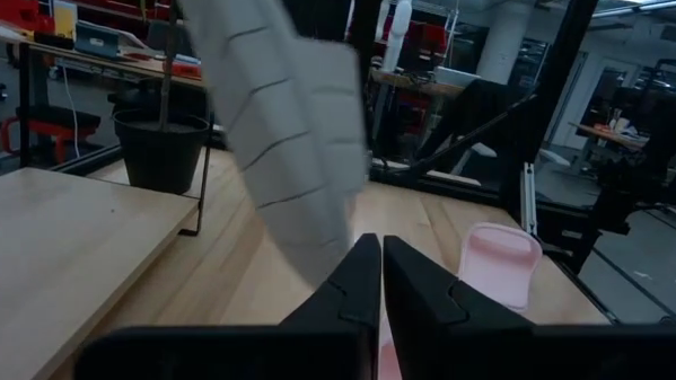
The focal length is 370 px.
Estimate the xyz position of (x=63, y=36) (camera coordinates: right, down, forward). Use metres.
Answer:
(-1.528, -0.856, 2.060)

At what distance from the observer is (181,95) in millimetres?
2328

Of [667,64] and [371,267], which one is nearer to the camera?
[371,267]

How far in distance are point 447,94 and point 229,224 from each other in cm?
228.9

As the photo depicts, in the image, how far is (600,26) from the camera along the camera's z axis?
13.948 ft

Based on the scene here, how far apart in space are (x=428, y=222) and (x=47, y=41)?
2355 millimetres

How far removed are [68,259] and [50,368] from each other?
4.14 inches

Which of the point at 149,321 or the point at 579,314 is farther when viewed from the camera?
the point at 579,314

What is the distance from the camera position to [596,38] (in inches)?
169.24

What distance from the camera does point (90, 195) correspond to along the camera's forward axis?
40.4 centimetres

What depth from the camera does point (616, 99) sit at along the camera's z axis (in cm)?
430.4

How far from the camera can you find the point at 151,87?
95.75 inches

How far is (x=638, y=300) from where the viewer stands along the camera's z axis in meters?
2.289

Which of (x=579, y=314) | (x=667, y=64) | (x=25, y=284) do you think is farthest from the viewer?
(x=667, y=64)

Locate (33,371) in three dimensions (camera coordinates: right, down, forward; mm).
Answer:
(-180, 107, 218)

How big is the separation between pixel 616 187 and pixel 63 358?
95.2cm

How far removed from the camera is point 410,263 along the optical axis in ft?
0.273

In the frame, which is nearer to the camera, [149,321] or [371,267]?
[371,267]

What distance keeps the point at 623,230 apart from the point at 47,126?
2.894m

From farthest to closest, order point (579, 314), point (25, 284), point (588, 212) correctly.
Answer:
point (588, 212), point (579, 314), point (25, 284)

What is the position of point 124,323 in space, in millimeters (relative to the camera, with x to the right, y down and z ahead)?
(-179, 112, 308)

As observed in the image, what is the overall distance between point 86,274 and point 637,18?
5.703 metres

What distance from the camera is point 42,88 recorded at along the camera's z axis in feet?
7.888
